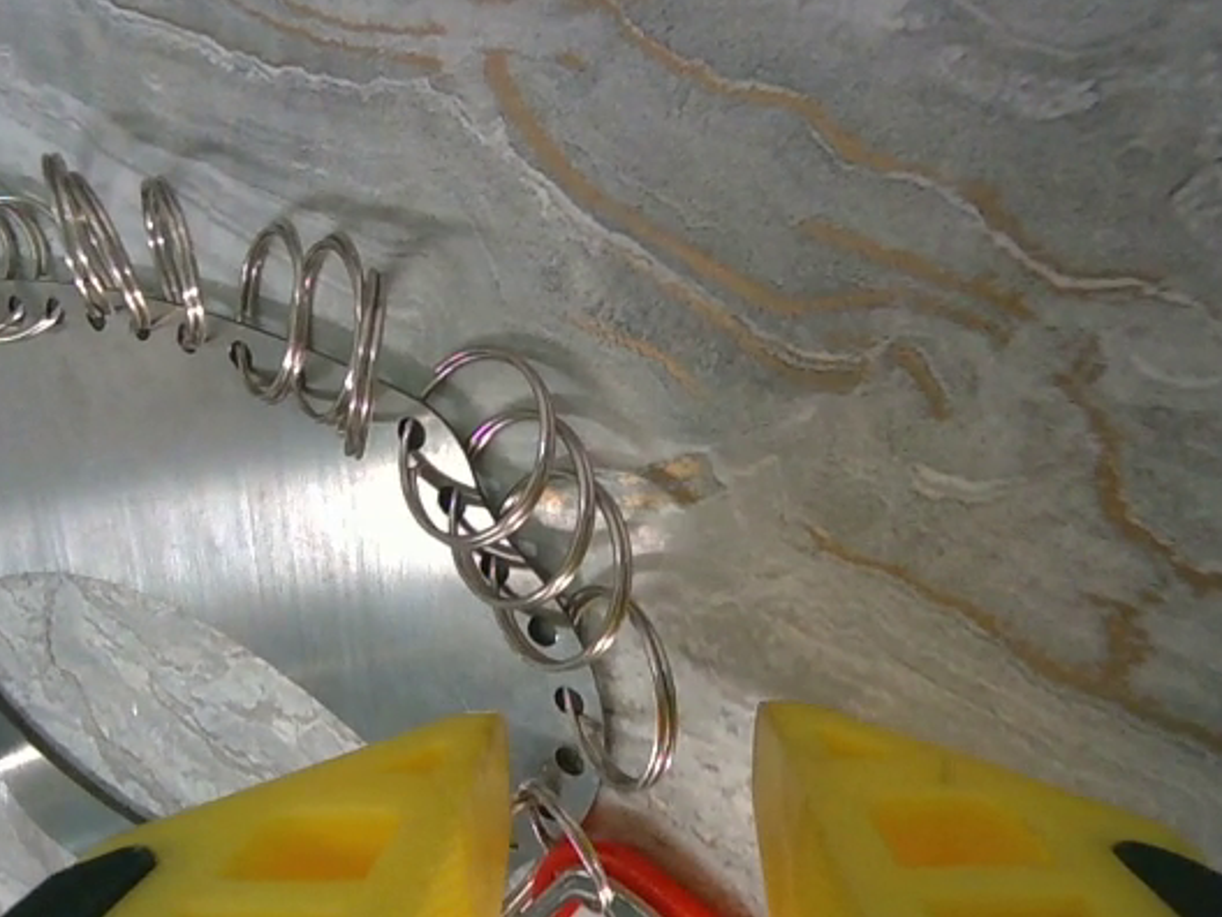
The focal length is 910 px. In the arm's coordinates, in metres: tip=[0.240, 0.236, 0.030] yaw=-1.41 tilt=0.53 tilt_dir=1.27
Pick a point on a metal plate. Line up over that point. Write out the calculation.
Metal plate: pixel (89, 452)
Spot straight below the gripper: (691, 684)
Gap right in the picture ≈ -0.107 m
Gap up in the picture ≈ 0.017 m
Picture right, in the arm's axes = (cos(yaw), sin(yaw)) = (cos(-1.41), sin(-1.41)) = (0.160, -0.987)
Picture up, in the arm's axes = (-sin(yaw), cos(yaw)) = (0.987, 0.160)
Move = gap right × picture right + gap up × picture up = -0.107 × (0.160, -0.987) + 0.017 × (0.987, 0.160) = (0.000, 0.108) m
Goal = tip + move = (0.240, 0.236) + (0.000, 0.108) = (0.240, 0.344) m
Distance to move = √(0.000² + 0.108²) = 0.108 m
Already lined up (within 0.02 m)? 0.108 ≥ 0.02, so no
